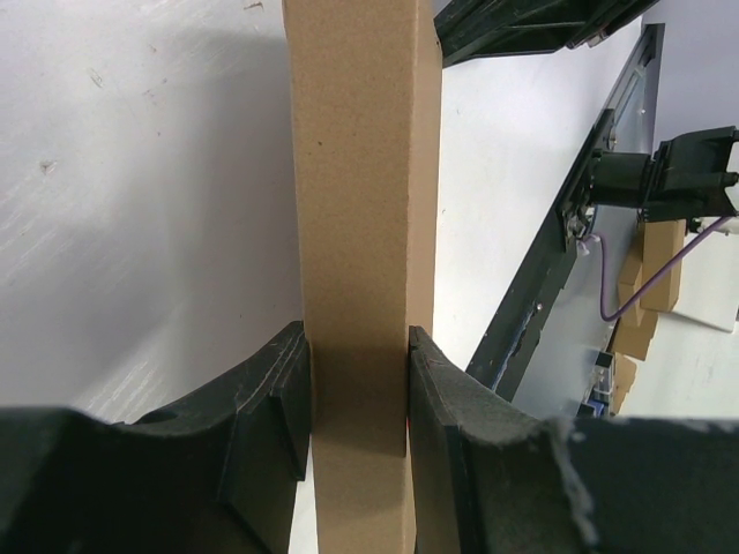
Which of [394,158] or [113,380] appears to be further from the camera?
[113,380]

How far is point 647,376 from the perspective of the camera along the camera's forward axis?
7.735 ft

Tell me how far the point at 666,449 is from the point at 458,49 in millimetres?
223

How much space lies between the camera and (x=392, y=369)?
12.8 centimetres

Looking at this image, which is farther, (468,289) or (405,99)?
(468,289)

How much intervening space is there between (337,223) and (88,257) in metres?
0.08

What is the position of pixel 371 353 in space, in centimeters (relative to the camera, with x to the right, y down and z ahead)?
(-0.1, 2.0, 12.7)

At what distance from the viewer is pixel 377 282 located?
0.396 ft

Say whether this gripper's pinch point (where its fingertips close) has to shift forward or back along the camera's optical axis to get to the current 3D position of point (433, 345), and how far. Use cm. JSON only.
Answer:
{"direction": "back", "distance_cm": 2.8}

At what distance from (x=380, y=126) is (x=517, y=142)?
29.9 cm

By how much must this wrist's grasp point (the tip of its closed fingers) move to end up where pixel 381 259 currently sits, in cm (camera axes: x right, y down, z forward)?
(0.6, -2.2, -3.1)

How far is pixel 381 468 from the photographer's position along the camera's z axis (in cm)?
13.9

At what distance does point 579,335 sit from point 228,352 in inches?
25.46

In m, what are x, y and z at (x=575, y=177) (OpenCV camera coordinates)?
(0.226, -0.117, 0.504)

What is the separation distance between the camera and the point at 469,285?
0.35 m

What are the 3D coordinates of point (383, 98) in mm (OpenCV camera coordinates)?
(2, -43, 106)

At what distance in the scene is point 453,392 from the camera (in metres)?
0.09

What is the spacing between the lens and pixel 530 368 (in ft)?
1.72

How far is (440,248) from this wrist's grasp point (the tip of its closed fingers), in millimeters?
168

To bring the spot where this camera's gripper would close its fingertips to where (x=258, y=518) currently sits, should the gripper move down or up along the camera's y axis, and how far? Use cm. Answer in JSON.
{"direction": "down", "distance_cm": 2.7}

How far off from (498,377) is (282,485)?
36.9cm

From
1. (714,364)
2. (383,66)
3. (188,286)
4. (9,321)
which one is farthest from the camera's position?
(714,364)

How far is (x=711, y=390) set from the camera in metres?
2.24

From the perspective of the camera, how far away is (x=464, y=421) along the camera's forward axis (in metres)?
0.07

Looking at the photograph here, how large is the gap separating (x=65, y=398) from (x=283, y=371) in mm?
87

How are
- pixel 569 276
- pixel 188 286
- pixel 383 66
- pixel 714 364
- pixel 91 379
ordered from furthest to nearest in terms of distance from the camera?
pixel 714 364
pixel 569 276
pixel 188 286
pixel 91 379
pixel 383 66

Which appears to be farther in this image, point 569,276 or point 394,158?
point 569,276
